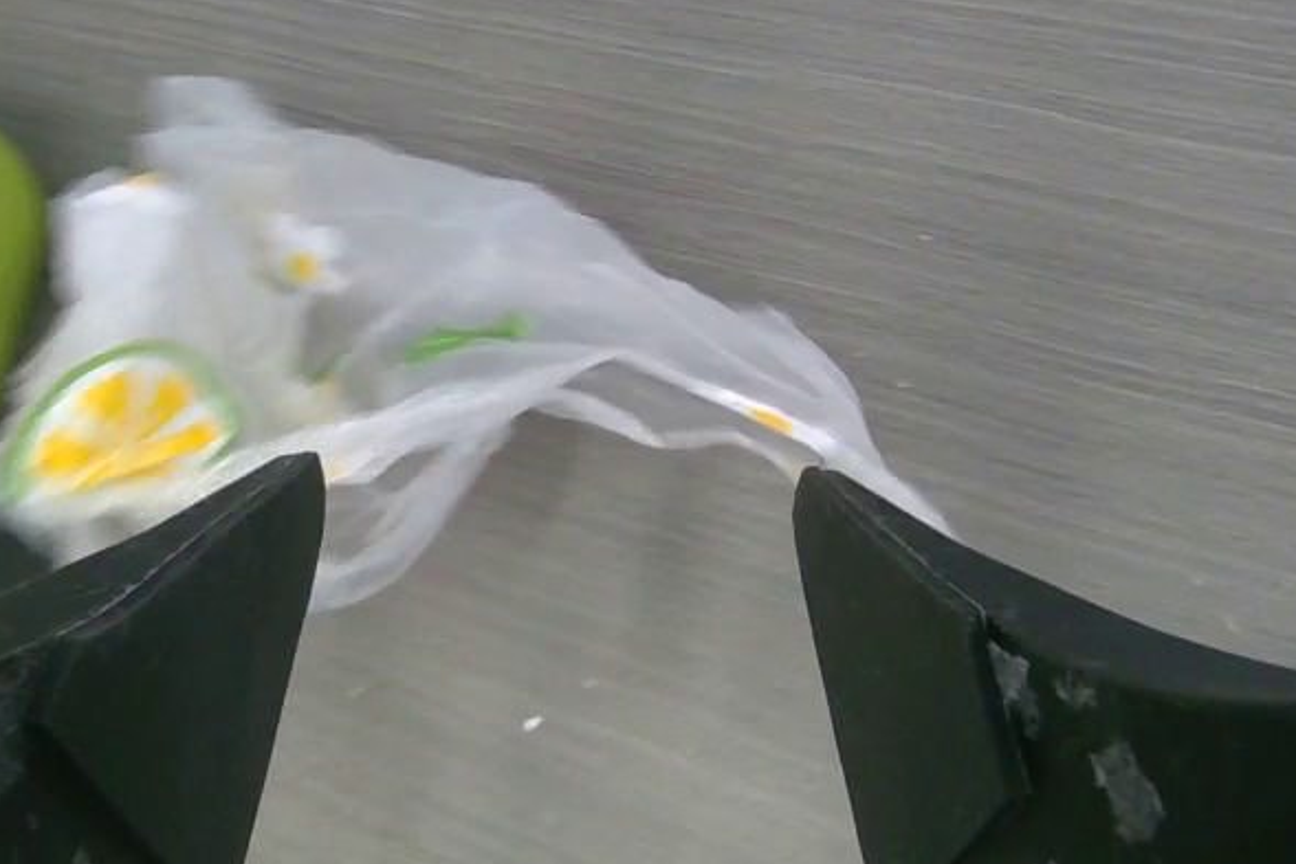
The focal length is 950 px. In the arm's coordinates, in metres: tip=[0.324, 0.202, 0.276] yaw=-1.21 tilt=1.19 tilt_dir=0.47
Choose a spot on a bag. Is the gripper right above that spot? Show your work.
Bag: pixel (339, 300)
Where the gripper would land: (729, 591)
Error right in the picture ~ -0.112 m
Error up in the picture ~ 0.088 m
Picture right, in the arm's axes = (cos(yaw), sin(yaw)) = (cos(-1.21), sin(-1.21)) = (0.353, -0.936)
Picture up, in the arm's axes = (-sin(yaw), cos(yaw)) = (0.936, 0.353)
Move = error right * picture right + error up * picture up = -0.112 * (0.353, -0.936) + 0.088 * (0.936, 0.353) = (0.043, 0.136) m
New position = tip + move = (0.324, 0.202) + (0.043, 0.136) = (0.367, 0.338) m
Distance to move = sqrt(0.043**2 + 0.136**2) = 0.143 m
Lined up (within 0.02 m)? 0.143 >= 0.02, so no
